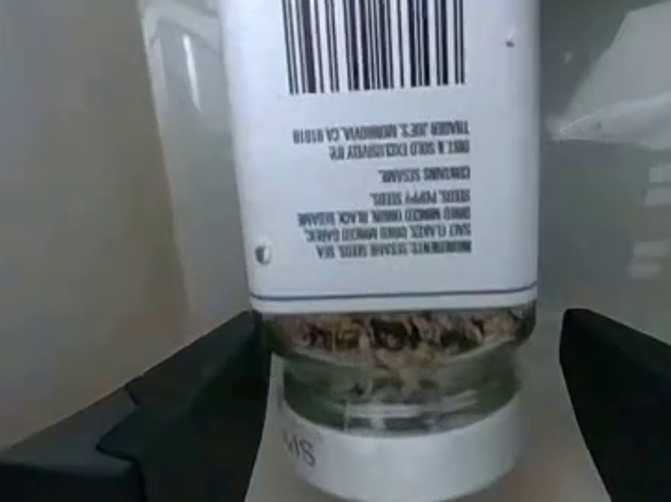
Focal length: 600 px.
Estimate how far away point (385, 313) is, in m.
0.089
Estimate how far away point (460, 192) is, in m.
0.084
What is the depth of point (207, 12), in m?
0.117
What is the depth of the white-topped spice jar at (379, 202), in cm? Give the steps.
Real span: about 4.3 cm
Edges: (240, 202), (538, 202)
Span in pixels = 538 - 240 = 298 px
Depth = focal length * real span / span in pixels = 600 * 4.3 / 298 = 8.7 cm
